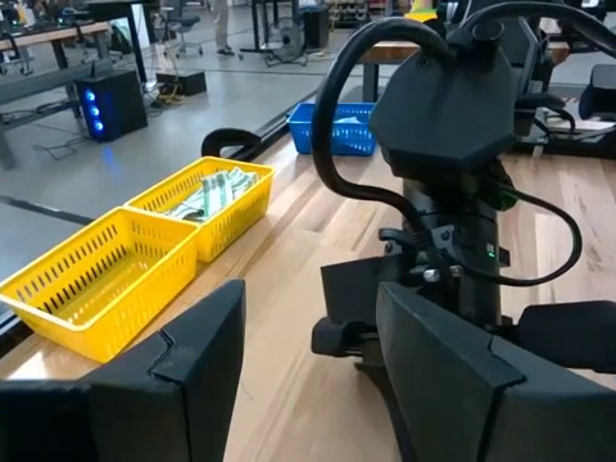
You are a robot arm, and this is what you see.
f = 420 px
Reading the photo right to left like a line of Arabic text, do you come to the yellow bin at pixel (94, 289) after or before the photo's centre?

after

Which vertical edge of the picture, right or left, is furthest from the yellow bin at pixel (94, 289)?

right

